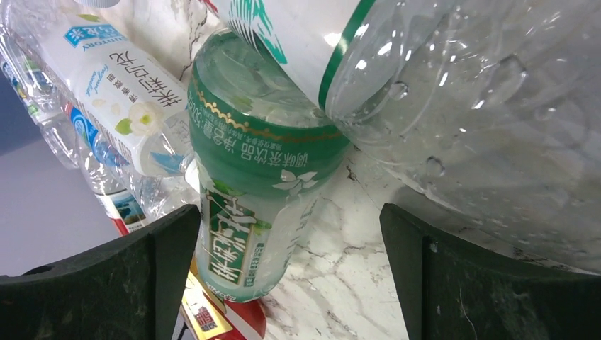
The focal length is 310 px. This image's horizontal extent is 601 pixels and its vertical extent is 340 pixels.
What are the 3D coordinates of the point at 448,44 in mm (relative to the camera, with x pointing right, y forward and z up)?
(48, 101, 42)

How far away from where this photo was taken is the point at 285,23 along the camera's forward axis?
3.07 inches

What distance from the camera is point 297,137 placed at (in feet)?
0.333

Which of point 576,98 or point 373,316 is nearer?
point 576,98

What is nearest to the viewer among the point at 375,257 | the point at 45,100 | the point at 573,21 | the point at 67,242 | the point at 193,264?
the point at 573,21

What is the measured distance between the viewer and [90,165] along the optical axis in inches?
13.09

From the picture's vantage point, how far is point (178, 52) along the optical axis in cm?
21.1

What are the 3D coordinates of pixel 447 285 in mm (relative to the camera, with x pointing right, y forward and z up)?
(40, 84, -31)

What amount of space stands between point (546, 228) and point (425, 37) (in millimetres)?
80

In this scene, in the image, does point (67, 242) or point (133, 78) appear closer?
point (133, 78)

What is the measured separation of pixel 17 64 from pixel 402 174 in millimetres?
434

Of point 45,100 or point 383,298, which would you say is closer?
point 383,298

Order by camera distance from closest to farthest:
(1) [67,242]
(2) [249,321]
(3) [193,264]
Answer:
(3) [193,264]
(2) [249,321]
(1) [67,242]

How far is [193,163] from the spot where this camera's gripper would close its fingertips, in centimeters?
7.4

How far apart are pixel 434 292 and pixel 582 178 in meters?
0.059

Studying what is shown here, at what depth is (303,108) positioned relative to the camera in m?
0.102

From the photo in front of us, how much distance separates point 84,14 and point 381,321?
0.300 meters

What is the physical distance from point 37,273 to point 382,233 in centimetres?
13.6

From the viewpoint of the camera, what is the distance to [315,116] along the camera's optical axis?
0.337 ft

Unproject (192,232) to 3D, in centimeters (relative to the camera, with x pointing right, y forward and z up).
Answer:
(-5.0, 13.9, -2.7)

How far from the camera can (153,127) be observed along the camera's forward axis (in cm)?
17.9

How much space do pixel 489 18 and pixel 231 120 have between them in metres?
0.085

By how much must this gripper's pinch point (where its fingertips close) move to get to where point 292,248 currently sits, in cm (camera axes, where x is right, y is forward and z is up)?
(0.1, 2.5, -2.5)

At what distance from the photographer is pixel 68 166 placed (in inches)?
15.65

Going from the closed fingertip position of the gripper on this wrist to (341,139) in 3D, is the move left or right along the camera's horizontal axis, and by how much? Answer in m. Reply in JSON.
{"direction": "right", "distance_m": 0.021}

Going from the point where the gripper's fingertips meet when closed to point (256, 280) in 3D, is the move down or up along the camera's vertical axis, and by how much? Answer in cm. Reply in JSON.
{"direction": "down", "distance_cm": 4.5}

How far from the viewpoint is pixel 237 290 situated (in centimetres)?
18.4
